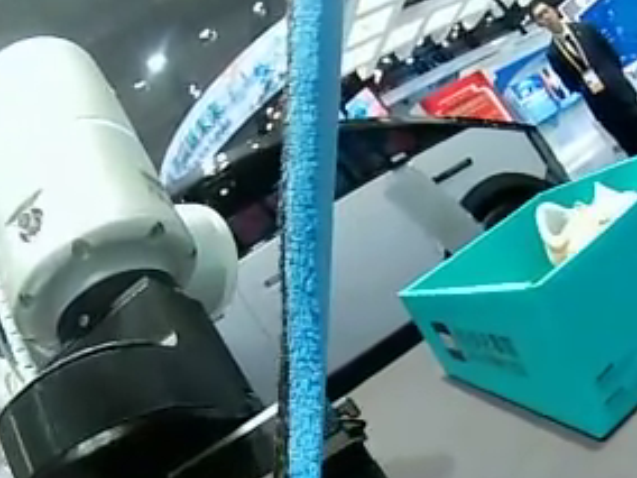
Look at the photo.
Need depth of the spot at pixel column 245, row 79 from the camera. Answer in inches. Number only. 240.8
In this picture, how far from the camera is the spot at pixel column 512, row 452 (inches)? Number only. 14.6
What distance is the spot at pixel column 456, row 34 from the camera at (inches)? Number only. 270.7
Less than 2in from the camera: is that where the spot at pixel column 68, row 438 is? Yes or no? No.
